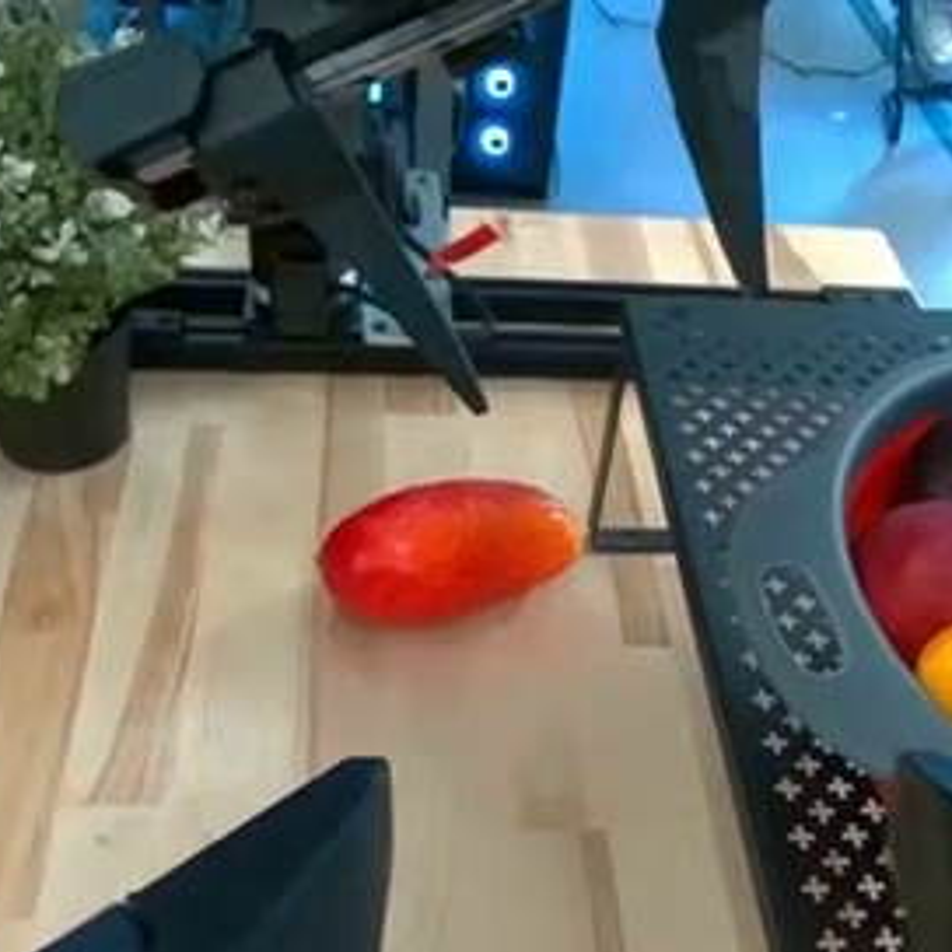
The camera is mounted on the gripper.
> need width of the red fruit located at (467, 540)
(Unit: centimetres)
6.0 cm
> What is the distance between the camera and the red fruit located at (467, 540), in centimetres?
50.7 cm
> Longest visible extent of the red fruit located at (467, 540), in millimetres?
115 mm
